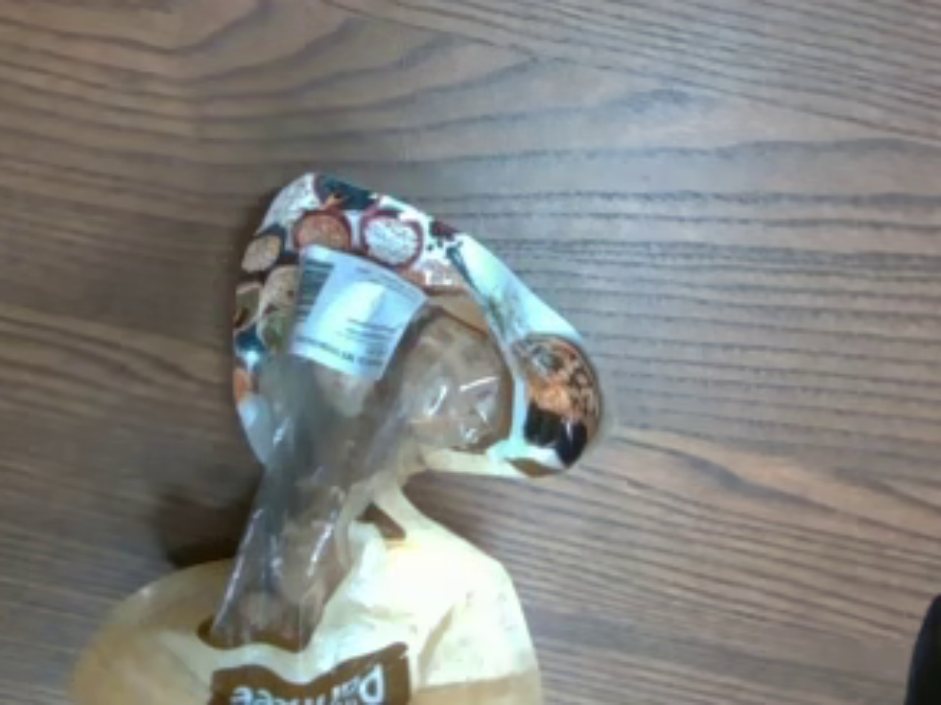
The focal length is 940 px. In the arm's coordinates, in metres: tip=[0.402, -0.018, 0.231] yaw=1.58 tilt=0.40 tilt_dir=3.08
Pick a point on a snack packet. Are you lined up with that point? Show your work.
Snack packet: pixel (312, 674)
Spot straight below the gripper: (378, 391)
Offset right in the picture: about -0.019 m
Offset up in the picture: about -0.090 m
Picture right, in the arm's axes = (cos(yaw), sin(yaw)) = (cos(1.58), sin(1.58)) = (-0.009, 1.000)
Picture up, in the arm's axes = (-sin(yaw), cos(yaw)) = (-1.000, -0.009)
Move = offset right * picture right + offset up * picture up = -0.019 * (-0.009, 1.000) + (-0.090) * (-1.000, -0.009) = (0.090, -0.018) m
Target = tip + move = (0.402, -0.018) + (0.090, -0.018) = (0.492, -0.036) m
Length of the move = sqrt(0.090^2 + (-0.018)^2) = 0.092 m
Lined up (within 0.02 m)? 0.092 >= 0.02, so no
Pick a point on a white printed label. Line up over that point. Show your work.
White printed label: pixel (355, 309)
Spot straight below the gripper: (378, 391)
Offset right in the picture: about -0.007 m
Offset up in the picture: about 0.024 m
Picture right, in the arm's axes = (cos(yaw), sin(yaw)) = (cos(1.58), sin(1.58)) = (-0.009, 1.000)
Picture up, in the arm's axes = (-sin(yaw), cos(yaw)) = (-1.000, -0.009)
Move = offset right * picture right + offset up * picture up = -0.007 * (-0.009, 1.000) + 0.024 * (-1.000, -0.009) = (-0.024, -0.007) m
Target = tip + move = (0.402, -0.018) + (-0.024, -0.007) = (0.378, -0.025) m
Length of the move = sqrt((-0.024)^2 + (-0.007)^2) = 0.025 m
Lined up before the move (within 0.02 m)? 0.025 >= 0.02, so no
